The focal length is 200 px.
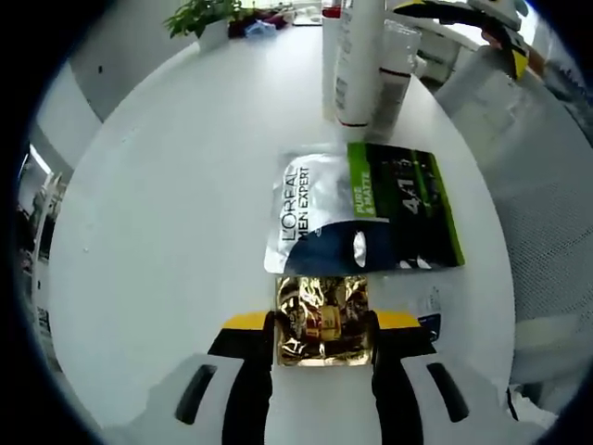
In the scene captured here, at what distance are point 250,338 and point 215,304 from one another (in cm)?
7.0

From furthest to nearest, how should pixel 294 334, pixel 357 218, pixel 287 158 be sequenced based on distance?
pixel 287 158 > pixel 357 218 > pixel 294 334

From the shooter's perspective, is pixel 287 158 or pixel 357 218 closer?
pixel 357 218

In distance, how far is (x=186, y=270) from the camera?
0.442 feet

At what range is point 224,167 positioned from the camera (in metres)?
0.171

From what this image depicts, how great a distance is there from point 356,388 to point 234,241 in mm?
142

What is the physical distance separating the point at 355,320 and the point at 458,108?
33.0 centimetres

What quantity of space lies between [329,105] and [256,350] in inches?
8.38

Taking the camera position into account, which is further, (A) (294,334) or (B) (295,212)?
(B) (295,212)

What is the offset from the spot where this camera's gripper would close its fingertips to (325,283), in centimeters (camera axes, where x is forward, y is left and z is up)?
(0.5, -0.9, 1.4)

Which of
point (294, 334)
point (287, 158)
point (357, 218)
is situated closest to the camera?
point (294, 334)

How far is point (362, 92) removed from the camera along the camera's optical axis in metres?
0.113

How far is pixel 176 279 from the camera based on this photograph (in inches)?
5.17

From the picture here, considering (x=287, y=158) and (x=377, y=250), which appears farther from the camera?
(x=287, y=158)

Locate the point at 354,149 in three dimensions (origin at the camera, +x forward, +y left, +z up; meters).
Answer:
(0.166, -0.035, 0.071)

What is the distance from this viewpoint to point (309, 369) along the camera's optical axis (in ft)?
0.354

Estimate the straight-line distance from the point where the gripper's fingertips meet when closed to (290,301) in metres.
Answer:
0.015

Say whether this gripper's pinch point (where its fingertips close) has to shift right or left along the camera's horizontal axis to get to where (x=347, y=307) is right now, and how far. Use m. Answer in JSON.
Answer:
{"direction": "right", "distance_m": 0.024}

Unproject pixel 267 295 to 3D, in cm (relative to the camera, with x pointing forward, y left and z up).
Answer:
(12.8, 3.4, -4.6)

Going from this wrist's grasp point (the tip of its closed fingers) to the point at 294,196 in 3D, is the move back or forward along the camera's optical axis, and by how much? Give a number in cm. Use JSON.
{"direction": "forward", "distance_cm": 3.0}

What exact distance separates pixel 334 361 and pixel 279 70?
0.396m

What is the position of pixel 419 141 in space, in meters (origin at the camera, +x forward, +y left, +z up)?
(0.181, -0.114, 0.097)

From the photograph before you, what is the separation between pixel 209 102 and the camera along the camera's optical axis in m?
0.227

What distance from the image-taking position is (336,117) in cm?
14.7

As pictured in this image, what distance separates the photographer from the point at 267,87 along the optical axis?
230 mm

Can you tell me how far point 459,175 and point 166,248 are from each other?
30.2 cm

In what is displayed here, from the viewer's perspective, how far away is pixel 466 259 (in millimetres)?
132
